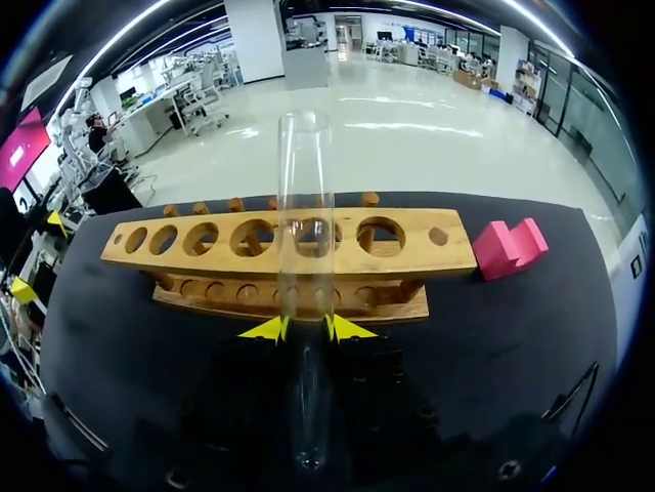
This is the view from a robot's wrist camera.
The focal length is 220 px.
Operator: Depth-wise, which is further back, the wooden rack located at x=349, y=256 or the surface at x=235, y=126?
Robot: The surface at x=235, y=126
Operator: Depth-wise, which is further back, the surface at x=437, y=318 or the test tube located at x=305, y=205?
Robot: The surface at x=437, y=318
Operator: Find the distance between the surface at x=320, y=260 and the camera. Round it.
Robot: 0.08 metres
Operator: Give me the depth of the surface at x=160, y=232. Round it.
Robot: 0.11 metres
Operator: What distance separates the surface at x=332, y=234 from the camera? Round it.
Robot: 0.09 metres
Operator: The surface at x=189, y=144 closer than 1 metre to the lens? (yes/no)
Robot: No
